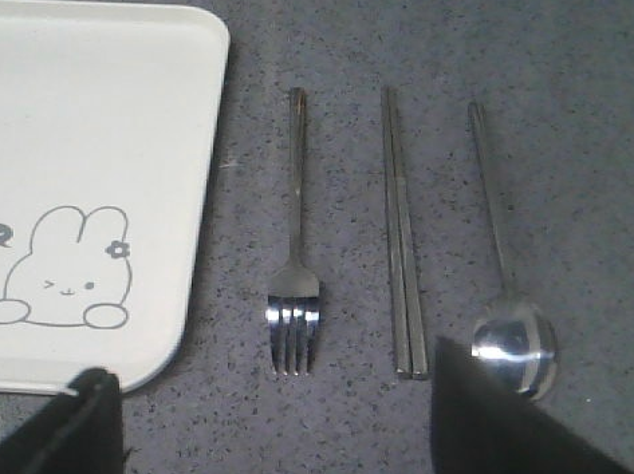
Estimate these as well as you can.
Which is closer: the point at x=503, y=39, the point at x=507, y=366?
Answer:
the point at x=507, y=366
Give me the depth of the point at x=518, y=103.
Answer:
15.8 inches
Need the closer of the point at x=303, y=54 and the point at x=248, y=443 to the camera.
Answer:
the point at x=248, y=443
